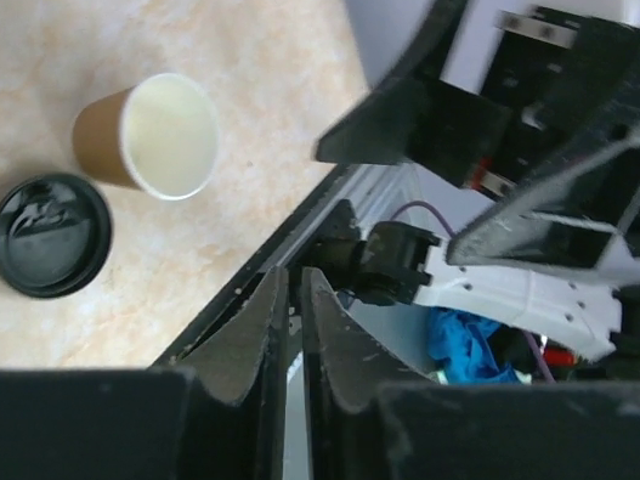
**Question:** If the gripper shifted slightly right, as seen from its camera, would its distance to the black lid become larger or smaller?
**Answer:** larger

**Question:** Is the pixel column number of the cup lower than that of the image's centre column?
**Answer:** yes

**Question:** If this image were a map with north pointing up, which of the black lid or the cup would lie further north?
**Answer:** the cup

